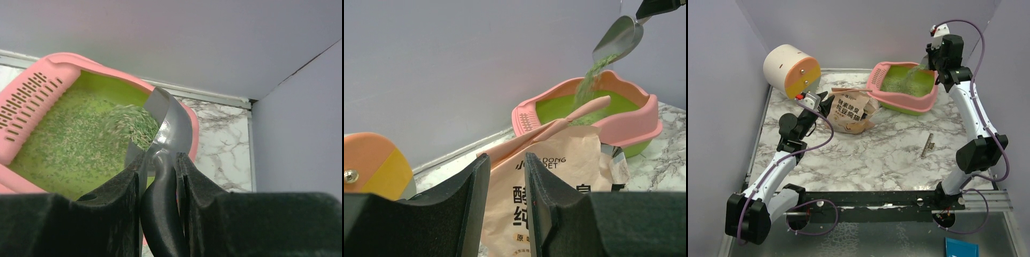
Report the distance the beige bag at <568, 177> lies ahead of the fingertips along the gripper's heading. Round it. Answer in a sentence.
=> The remaining forward travel before the fingers are even with the beige bag at <568, 177> is 4 centimetres.
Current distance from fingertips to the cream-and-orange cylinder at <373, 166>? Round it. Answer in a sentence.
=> The gap from the gripper tips to the cream-and-orange cylinder at <373, 166> is around 31 centimetres.
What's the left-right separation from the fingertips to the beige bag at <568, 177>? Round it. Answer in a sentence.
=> In the left-right direction, the beige bag at <568, 177> is displaced from the claw by 7 centimetres to the right.
